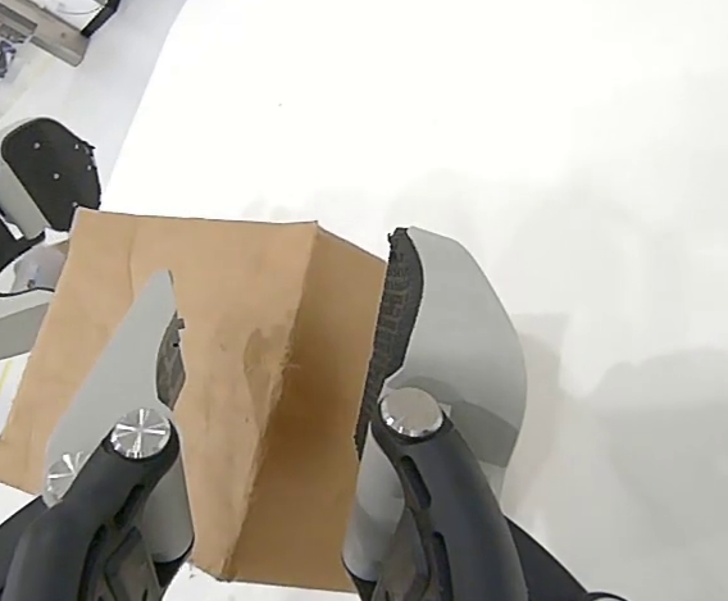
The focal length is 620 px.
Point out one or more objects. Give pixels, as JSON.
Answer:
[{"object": "carton", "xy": [219, 355]}]

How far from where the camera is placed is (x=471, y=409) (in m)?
0.098

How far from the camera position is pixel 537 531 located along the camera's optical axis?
165 millimetres

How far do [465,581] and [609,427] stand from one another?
10.4 centimetres

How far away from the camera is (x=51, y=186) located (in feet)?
0.938

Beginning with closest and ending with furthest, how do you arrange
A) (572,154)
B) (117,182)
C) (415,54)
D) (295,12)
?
(572,154)
(415,54)
(295,12)
(117,182)

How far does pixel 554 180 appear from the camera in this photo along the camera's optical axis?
19.9 cm

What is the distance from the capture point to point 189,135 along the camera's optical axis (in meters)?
0.450

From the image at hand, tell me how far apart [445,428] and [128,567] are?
0.045 m

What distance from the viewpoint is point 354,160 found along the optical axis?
0.922 feet

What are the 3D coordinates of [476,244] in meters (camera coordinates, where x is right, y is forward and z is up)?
(0.035, 0.213, 0.018)

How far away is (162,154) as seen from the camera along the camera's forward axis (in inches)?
18.81

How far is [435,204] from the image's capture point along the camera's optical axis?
0.234m

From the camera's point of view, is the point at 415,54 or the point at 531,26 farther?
the point at 415,54

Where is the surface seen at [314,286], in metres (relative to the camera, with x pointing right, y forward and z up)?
(-0.011, 0.121, 0.002)

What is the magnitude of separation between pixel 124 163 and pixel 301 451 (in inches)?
19.66

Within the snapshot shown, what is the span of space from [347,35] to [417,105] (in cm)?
9.2

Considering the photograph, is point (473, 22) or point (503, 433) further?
point (473, 22)
